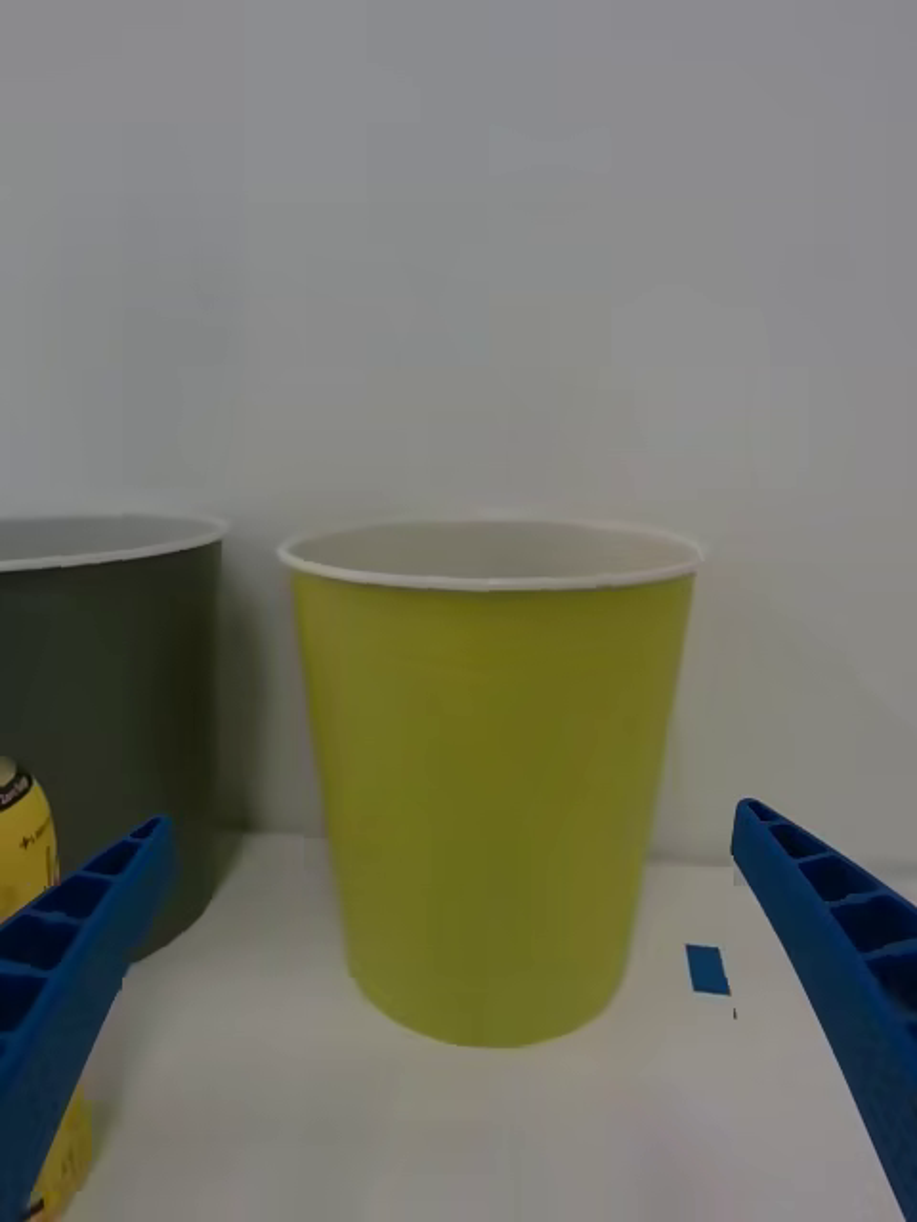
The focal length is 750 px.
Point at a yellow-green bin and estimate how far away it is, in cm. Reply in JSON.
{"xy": [495, 785], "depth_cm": 30.7}
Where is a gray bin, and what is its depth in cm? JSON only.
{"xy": [106, 707], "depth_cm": 35.7}
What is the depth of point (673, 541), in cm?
41.3
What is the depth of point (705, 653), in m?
0.46
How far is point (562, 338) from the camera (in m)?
0.42
